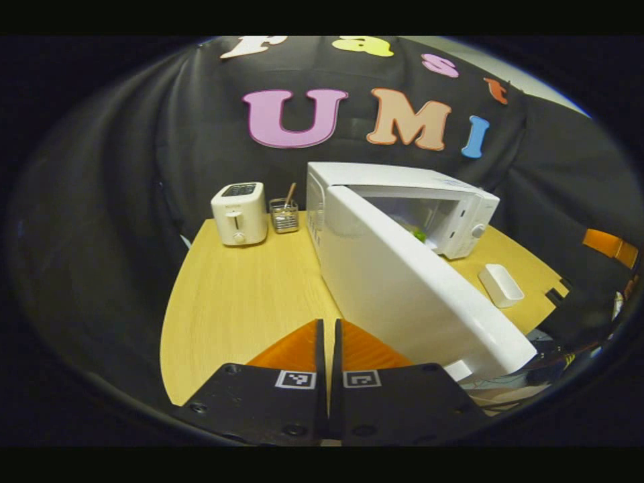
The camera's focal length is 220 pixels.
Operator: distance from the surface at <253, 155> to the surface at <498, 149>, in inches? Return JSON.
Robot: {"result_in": 41.0}
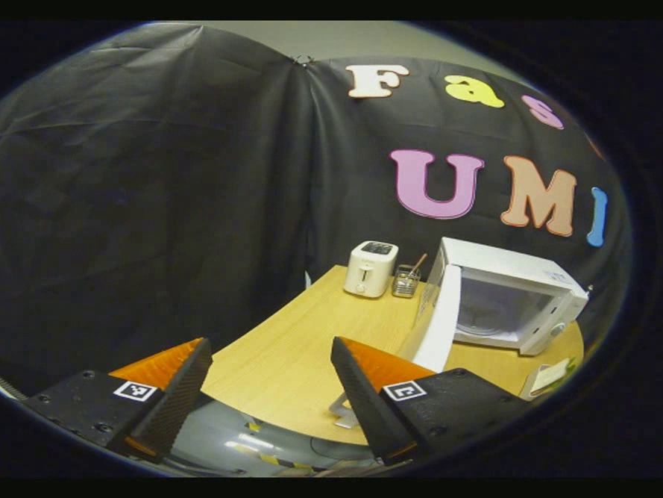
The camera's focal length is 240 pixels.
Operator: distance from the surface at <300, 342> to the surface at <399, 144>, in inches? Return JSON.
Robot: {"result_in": 30.6}
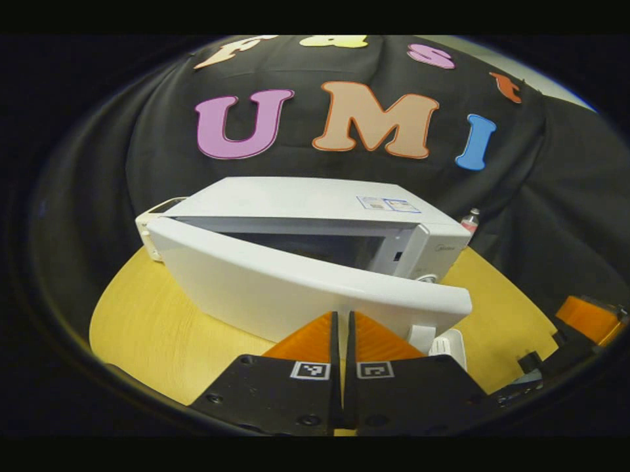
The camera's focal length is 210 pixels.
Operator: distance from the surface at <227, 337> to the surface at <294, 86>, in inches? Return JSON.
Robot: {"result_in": 27.8}
